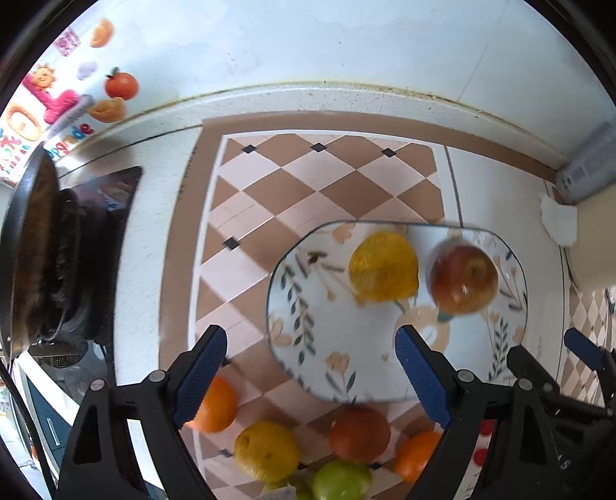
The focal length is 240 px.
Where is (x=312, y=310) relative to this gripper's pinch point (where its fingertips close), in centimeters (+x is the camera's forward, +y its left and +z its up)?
(7.9, -0.2, -0.9)

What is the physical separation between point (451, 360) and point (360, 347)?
0.099 m

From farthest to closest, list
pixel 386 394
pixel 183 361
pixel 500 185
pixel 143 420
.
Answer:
pixel 500 185 > pixel 386 394 > pixel 183 361 > pixel 143 420

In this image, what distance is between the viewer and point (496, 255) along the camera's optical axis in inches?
7.84

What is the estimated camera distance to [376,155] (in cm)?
24.8

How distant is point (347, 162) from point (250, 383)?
25.7 cm

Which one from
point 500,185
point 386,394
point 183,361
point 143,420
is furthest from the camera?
point 500,185

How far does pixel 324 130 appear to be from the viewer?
0.258 metres

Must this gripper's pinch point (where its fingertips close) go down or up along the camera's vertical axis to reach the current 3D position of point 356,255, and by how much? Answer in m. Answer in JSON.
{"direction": "up", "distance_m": 0.039}

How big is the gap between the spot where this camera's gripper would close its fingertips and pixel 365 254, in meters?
0.068

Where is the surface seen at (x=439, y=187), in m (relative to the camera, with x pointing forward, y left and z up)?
(0.237, -0.152, 0.086)

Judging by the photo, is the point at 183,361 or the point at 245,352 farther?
the point at 245,352

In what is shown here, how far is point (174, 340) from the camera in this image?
0.218m

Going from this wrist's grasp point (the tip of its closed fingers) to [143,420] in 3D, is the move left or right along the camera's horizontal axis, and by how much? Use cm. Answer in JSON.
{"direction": "left", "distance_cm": 4.9}

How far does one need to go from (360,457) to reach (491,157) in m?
0.398

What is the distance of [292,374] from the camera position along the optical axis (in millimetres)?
180

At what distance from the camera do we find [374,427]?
6.08 inches

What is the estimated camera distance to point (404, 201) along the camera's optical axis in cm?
23.5

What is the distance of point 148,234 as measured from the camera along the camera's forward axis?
9.61 inches

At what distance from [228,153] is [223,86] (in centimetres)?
9.5

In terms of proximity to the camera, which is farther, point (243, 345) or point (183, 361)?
point (243, 345)

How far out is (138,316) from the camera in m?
0.225

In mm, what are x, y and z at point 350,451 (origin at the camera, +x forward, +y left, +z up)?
(144, -33, -155)

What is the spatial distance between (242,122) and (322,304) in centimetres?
25.1

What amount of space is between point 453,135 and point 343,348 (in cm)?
31.0

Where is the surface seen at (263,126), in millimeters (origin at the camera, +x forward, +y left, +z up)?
(263, 60, 172)
